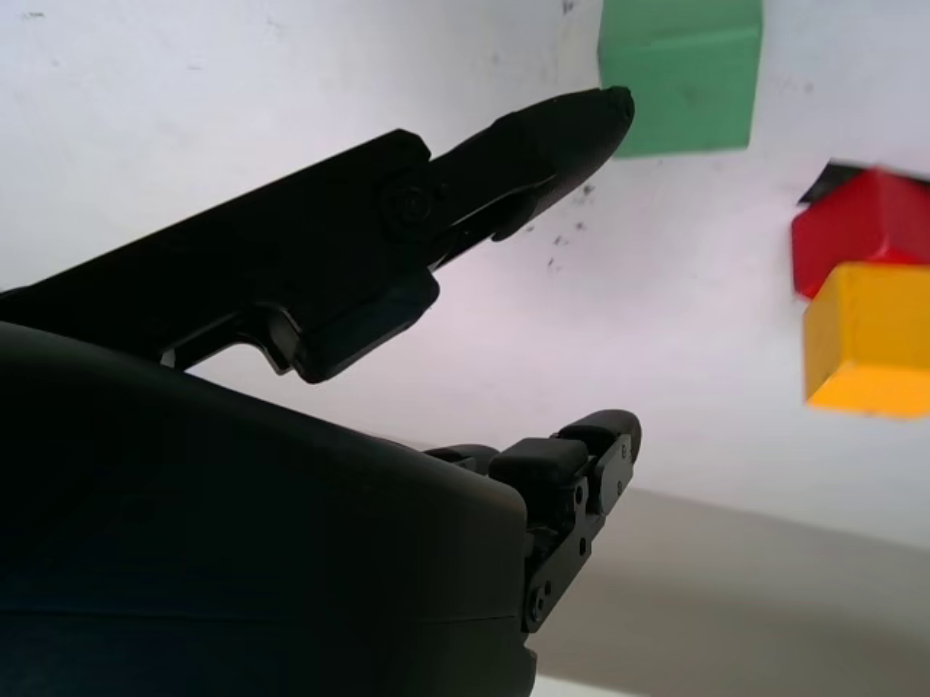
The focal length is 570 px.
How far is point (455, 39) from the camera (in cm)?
24.0
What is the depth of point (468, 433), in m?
0.721
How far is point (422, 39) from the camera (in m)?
0.244
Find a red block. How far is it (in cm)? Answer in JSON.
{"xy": [874, 218], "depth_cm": 24.1}
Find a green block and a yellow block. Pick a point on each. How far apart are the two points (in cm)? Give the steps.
Green block: at (686, 54), depth ≈ 17.3 cm
Yellow block: at (866, 320), depth ≈ 23.0 cm
Gap in the image plane ≈ 12.2 cm
Depth gap = 23.0 − 17.3 = 5.7 cm
Straight-line distance = √(gap in the image plane² + depth gap²) = √(12.2² + 5.7²) = 13.5 cm
